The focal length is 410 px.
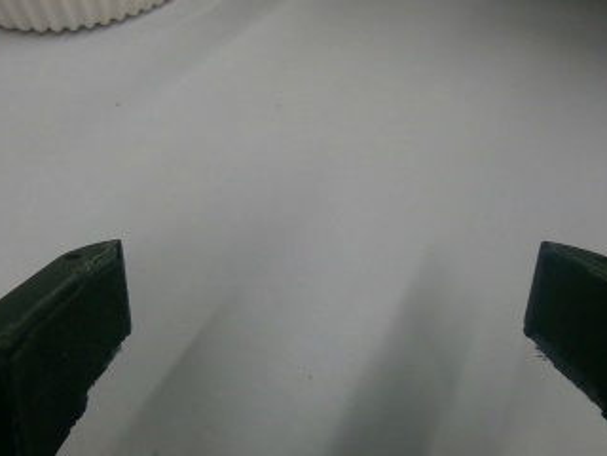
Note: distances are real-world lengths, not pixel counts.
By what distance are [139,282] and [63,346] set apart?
0.069 m

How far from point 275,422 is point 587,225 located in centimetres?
13.9

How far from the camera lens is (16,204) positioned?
5.49 inches

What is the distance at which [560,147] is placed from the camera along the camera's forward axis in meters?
0.185

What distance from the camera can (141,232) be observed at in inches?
5.48

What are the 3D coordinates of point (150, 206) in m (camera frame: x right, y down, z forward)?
(-0.054, -0.008, 0.145)

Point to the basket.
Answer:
[59, 10]

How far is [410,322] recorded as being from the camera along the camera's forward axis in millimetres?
132

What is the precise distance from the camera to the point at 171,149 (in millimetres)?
160

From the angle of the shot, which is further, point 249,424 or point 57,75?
point 57,75

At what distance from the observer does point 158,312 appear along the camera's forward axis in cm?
12.5

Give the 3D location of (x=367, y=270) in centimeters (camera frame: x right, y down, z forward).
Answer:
(2.1, 1.4, 14.1)

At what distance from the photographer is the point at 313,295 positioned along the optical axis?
134 millimetres

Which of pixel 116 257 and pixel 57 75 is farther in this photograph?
pixel 57 75

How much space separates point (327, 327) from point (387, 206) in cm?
5.4

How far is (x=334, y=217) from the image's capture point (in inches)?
5.95

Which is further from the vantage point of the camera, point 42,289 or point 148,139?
point 148,139

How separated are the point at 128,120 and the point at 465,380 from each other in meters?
0.156
